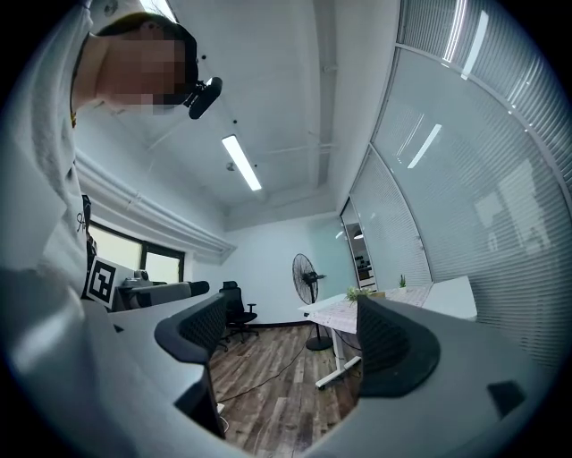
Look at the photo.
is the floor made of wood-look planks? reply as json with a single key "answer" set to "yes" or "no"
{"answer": "yes"}
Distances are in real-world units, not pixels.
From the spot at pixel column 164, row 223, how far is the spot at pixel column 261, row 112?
2.31 m.
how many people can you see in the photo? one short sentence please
there is one person.
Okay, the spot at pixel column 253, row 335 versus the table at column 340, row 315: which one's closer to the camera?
The table at column 340, row 315.
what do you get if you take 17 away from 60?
43
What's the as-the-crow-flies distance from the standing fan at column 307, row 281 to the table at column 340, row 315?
1.25 m.
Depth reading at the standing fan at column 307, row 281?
1.96 m.
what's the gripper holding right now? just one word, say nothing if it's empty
nothing
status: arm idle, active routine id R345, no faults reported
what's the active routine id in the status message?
R345
